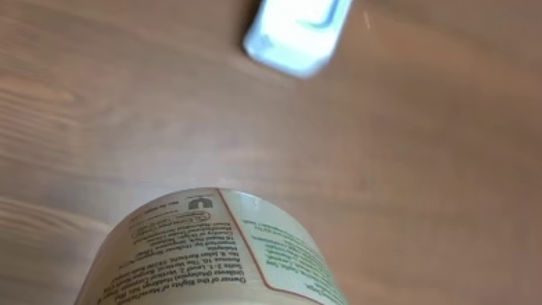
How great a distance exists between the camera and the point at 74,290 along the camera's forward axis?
426mm

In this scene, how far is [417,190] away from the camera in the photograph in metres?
0.622

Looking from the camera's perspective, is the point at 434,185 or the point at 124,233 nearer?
the point at 124,233

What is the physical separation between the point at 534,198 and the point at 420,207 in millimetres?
211

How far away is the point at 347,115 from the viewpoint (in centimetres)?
59.7

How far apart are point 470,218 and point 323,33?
0.338m

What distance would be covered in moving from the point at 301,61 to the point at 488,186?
1.125ft

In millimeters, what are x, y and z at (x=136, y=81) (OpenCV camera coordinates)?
(-149, -79, 492)

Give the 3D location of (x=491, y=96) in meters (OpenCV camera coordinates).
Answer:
(0.321, -0.081, 0.708)

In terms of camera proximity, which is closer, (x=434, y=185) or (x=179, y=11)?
(x=179, y=11)

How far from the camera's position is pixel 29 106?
17.33 inches

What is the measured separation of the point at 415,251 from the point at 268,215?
0.542 metres

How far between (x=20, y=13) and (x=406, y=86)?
48.8 centimetres

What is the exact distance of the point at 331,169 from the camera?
573 mm

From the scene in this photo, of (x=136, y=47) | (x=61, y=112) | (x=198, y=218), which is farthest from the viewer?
(x=136, y=47)

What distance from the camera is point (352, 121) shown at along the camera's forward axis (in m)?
0.599

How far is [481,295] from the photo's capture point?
636 millimetres

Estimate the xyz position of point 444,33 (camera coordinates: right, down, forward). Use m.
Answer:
(0.246, -0.169, 0.690)

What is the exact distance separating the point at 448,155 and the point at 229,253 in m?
0.622

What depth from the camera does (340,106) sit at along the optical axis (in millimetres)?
595

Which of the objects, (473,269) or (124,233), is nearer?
(124,233)

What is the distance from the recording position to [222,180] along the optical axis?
0.511 meters

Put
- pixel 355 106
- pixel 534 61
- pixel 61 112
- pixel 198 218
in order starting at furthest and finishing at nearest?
pixel 534 61 → pixel 355 106 → pixel 61 112 → pixel 198 218
